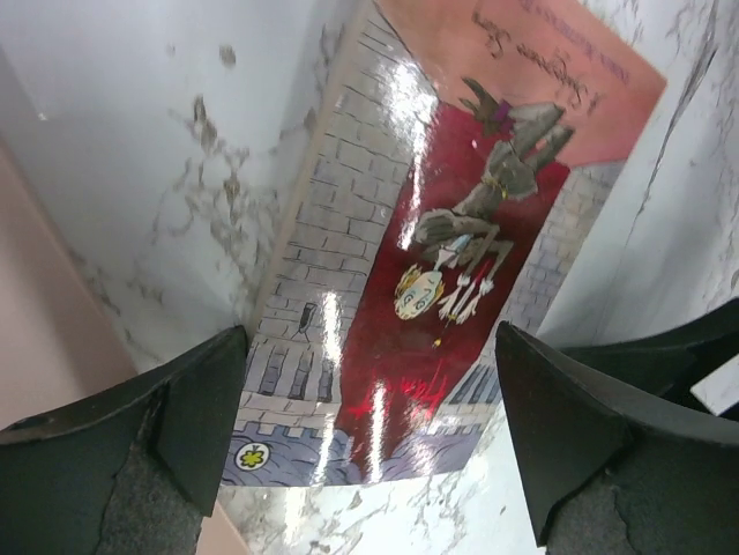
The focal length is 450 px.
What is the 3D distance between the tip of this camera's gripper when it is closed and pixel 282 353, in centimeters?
3.4

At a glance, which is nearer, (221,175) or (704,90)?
(221,175)

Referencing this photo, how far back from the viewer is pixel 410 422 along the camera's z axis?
0.197 metres

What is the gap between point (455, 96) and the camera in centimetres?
14.1

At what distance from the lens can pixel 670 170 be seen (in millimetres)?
203

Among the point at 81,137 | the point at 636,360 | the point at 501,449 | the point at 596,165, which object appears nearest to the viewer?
the point at 81,137

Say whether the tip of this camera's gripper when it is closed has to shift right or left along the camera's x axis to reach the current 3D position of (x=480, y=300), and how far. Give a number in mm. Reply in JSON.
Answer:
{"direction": "right", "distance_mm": 43}

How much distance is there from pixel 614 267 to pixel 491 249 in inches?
3.38

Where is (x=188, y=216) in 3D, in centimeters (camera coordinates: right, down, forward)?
(-5.3, -1.8, 12.7)

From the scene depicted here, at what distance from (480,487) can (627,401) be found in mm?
195

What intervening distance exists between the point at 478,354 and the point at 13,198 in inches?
6.56

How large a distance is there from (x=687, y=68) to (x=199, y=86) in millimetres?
187

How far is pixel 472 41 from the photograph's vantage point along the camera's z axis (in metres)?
0.134

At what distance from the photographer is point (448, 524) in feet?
0.839

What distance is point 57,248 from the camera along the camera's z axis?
0.117 meters

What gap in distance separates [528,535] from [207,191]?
1.013 feet

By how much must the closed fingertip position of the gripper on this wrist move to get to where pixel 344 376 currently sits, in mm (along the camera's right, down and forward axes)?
(-10, 18, 21)

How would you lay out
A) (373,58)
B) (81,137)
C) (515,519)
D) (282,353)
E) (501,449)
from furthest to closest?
1. (515,519)
2. (501,449)
3. (282,353)
4. (373,58)
5. (81,137)

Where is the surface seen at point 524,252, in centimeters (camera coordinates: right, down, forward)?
(5.9, -1.1, 18.1)

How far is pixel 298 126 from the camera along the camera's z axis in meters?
0.129

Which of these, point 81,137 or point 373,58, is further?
point 373,58

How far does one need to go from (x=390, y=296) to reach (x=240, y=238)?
56 mm

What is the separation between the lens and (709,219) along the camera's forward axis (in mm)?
232

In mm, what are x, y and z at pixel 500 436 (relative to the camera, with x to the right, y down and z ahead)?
(66, 83, 238)

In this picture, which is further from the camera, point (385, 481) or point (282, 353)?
point (385, 481)

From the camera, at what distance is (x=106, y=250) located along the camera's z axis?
0.400 feet

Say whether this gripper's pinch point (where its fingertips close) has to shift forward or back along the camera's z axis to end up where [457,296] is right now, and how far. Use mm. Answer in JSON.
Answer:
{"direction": "forward", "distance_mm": 25}
